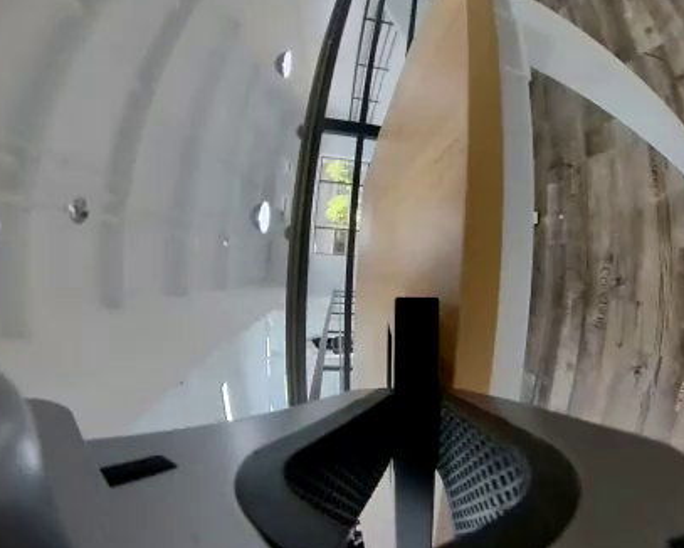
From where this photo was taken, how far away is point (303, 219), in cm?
100 cm
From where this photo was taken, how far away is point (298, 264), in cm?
101 cm
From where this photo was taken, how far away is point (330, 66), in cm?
97 cm
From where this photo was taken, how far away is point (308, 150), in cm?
97 cm
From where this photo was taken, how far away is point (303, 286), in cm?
103 cm
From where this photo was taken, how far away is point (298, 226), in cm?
100 cm
